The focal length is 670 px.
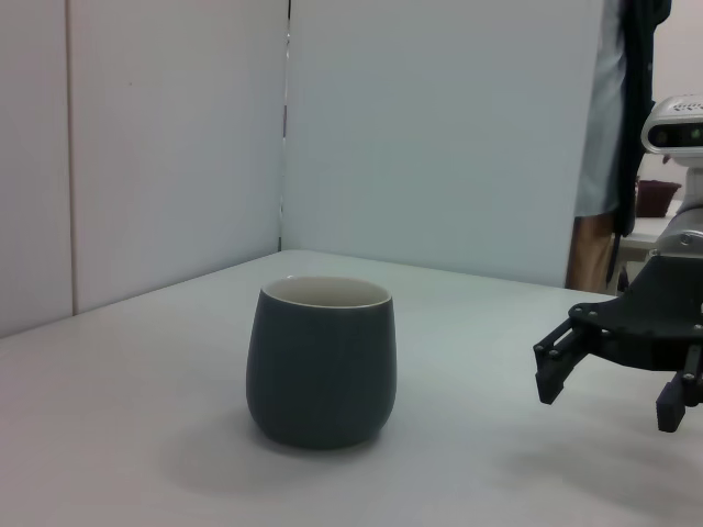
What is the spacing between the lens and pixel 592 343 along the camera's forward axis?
15.14 inches

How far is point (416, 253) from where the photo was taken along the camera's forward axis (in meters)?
0.904

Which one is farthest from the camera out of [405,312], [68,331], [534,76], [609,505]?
[534,76]

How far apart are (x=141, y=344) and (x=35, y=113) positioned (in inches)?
8.01

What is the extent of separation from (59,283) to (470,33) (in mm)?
553

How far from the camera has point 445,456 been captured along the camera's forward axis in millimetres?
392

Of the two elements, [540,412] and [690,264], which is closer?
[690,264]

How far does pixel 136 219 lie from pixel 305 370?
36.7 centimetres

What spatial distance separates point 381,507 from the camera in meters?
0.336

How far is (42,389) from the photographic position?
45.6 centimetres

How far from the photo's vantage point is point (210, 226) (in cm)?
80.0

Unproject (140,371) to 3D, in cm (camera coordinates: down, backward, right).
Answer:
(7.8, -49.6, -15.1)

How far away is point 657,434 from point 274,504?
25.9cm

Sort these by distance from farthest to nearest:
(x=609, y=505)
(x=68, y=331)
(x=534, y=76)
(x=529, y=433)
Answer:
(x=534, y=76), (x=68, y=331), (x=529, y=433), (x=609, y=505)

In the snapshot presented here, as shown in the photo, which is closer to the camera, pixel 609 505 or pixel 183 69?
pixel 609 505

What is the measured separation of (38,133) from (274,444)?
0.333 metres

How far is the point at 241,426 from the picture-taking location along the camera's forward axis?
1.364ft

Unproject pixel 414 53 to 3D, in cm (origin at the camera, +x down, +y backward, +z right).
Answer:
(-27.0, -85.2, 8.9)

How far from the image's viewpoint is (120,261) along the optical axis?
66.4 centimetres

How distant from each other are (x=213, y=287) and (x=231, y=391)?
29.4cm

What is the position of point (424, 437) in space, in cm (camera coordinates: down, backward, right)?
(10.6, -41.3, 4.9)

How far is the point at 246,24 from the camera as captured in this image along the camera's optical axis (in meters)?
0.805
